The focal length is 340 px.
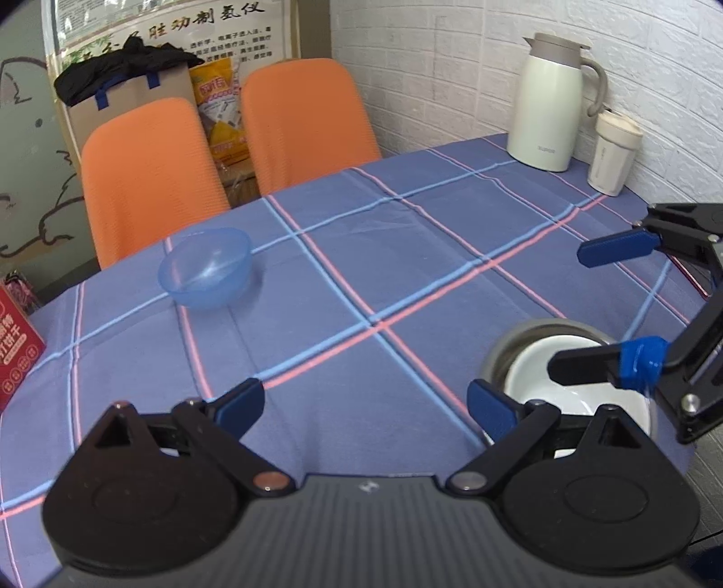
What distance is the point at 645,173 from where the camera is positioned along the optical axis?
0.447 m

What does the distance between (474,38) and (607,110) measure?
15.93 inches

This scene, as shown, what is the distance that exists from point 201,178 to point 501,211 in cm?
66.7

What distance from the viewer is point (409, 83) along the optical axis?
876 mm

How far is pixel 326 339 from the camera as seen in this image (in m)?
0.283

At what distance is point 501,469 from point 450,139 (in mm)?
959

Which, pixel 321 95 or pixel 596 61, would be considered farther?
pixel 321 95

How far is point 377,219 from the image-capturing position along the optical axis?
40.6cm

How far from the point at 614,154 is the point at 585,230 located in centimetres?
19.2

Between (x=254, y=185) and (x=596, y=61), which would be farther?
(x=254, y=185)

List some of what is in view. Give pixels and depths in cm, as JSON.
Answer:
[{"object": "cream thermos jug", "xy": [549, 104], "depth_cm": 45.0}, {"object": "white bowl", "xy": [531, 376], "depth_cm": 21.5}, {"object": "translucent blue bowl", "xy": [206, 272], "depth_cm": 34.7}, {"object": "steel bowl", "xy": [499, 358], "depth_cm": 21.4}, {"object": "lidded cup", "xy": [615, 154], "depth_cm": 42.4}]

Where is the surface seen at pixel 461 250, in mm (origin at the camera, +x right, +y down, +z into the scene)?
(98, -55, 362)

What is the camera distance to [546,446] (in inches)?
3.10

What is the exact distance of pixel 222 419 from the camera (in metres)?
0.103

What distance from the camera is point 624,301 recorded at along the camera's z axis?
0.305 meters

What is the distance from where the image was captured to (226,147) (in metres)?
1.014

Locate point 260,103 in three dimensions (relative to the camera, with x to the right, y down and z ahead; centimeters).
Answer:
(-29.3, -51.5, 73.8)

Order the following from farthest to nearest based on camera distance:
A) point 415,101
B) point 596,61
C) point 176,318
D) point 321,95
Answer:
point 415,101 → point 321,95 → point 596,61 → point 176,318
